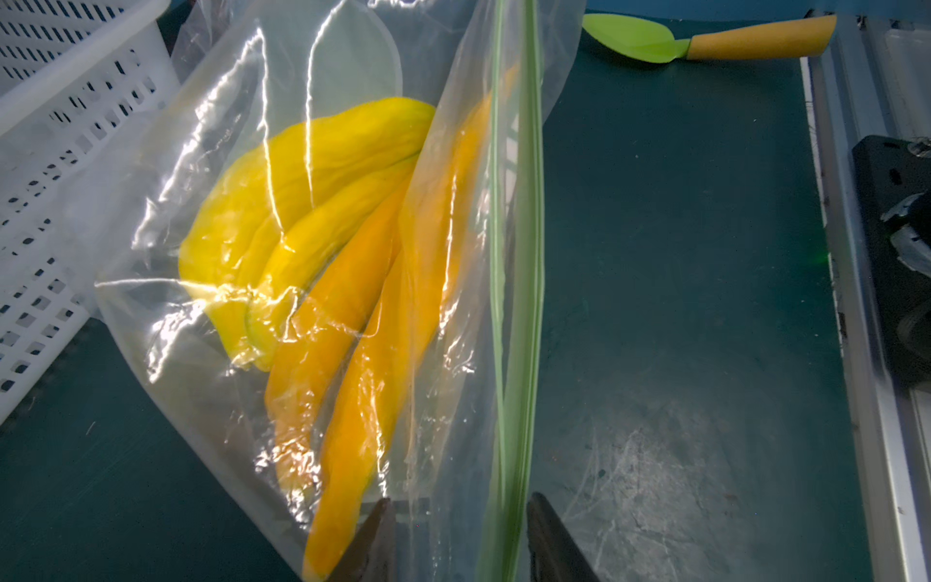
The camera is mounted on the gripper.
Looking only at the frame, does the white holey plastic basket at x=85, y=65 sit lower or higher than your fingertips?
higher
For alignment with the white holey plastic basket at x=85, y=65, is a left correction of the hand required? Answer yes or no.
yes
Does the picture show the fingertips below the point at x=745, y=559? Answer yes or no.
no
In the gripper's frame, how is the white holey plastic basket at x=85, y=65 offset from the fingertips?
0.181 metres to the left; 0.114 metres up; 0.127 metres forward
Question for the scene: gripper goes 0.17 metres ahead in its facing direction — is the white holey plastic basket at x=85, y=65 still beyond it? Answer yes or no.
no
